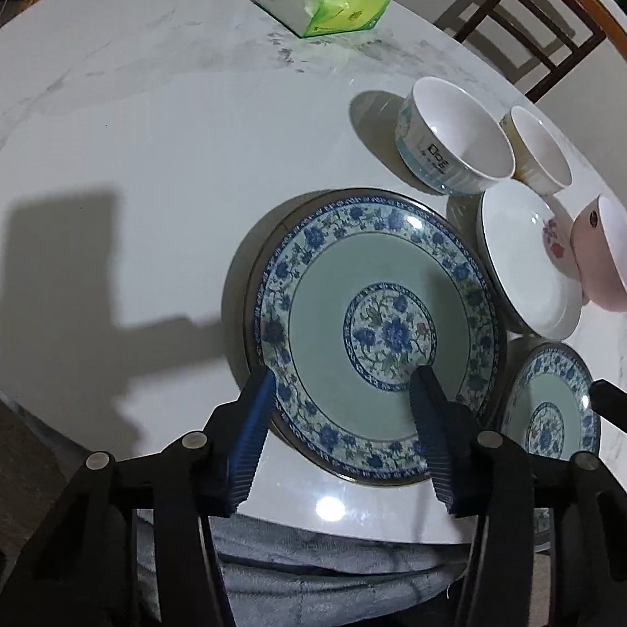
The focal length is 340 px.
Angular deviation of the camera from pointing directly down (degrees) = 24°
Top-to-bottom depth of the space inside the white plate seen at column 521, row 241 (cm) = 3 cm
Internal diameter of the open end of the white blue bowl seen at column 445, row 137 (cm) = 11 cm
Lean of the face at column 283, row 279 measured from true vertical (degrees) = 64°
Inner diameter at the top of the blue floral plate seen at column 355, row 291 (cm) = 18 cm
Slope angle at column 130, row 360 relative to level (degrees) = 0°
